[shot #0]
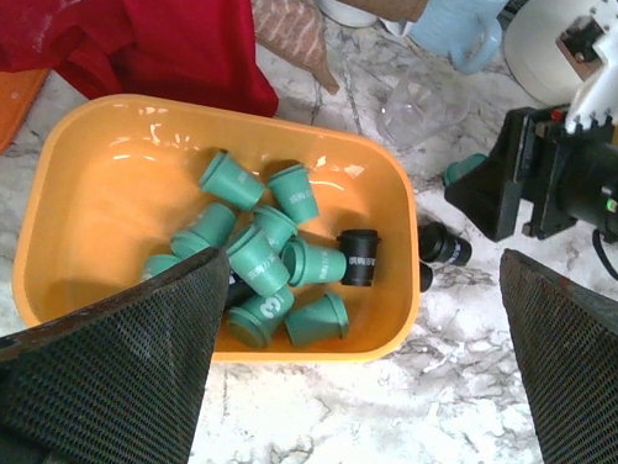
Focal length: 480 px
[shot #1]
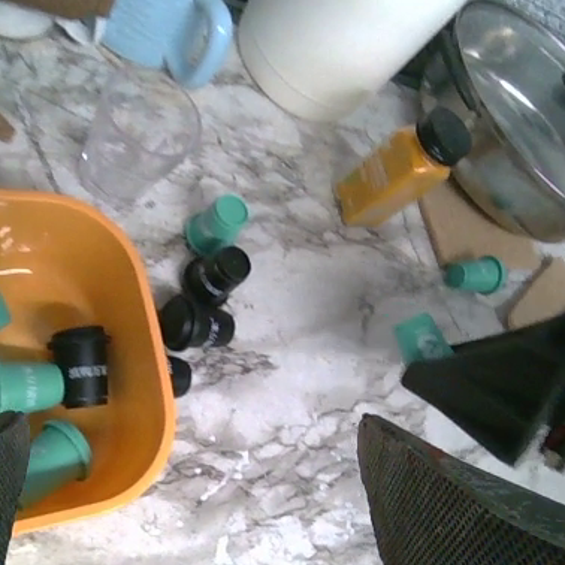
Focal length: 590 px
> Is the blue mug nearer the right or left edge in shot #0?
right
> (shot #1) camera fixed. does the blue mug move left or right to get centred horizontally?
right
